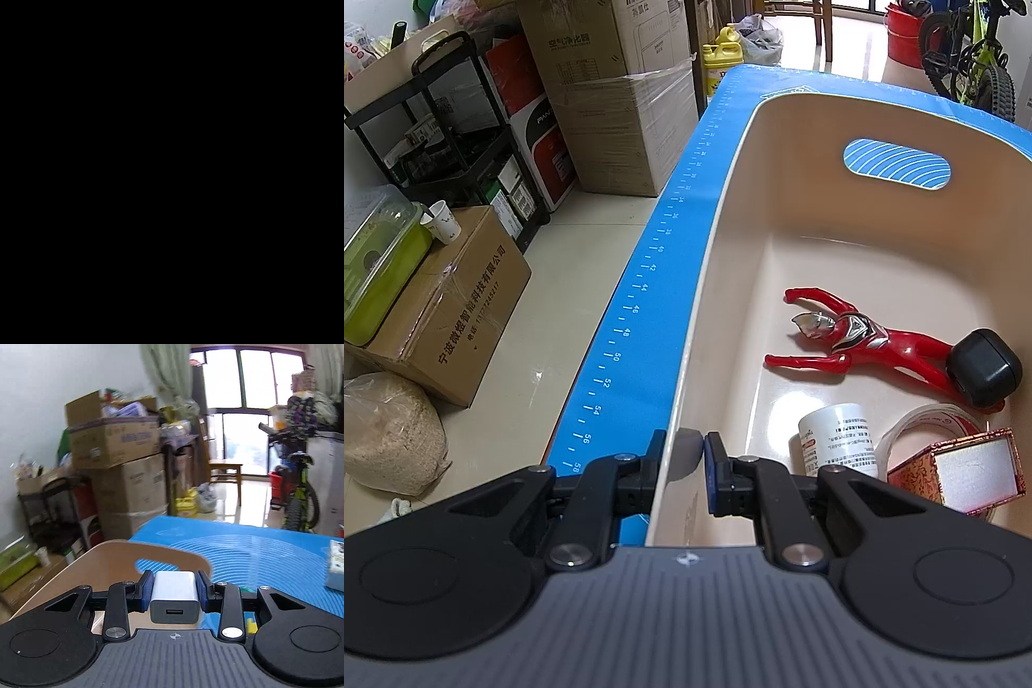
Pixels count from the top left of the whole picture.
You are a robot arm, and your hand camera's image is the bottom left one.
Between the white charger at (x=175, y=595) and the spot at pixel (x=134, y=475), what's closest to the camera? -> The white charger at (x=175, y=595) is closer to the camera.
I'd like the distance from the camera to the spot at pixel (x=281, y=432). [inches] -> About 45.1 in from the camera.
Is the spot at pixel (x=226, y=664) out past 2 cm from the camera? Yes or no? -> Yes.
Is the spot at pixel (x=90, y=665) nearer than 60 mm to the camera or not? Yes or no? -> Yes.
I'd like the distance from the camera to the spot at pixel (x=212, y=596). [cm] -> The camera is 9.1 cm from the spot at pixel (x=212, y=596).
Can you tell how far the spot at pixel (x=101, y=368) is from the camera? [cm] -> I'd say 136.0 cm.
